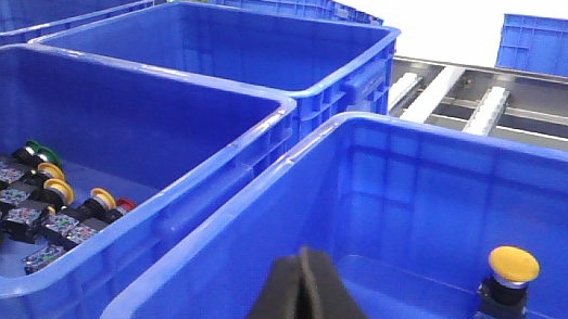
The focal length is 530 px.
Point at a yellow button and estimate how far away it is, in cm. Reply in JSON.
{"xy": [515, 264], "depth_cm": 43.3}
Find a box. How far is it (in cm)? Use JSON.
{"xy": [408, 204], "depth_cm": 50.5}
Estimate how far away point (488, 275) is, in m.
0.494
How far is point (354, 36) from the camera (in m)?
0.798
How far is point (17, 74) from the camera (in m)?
0.681
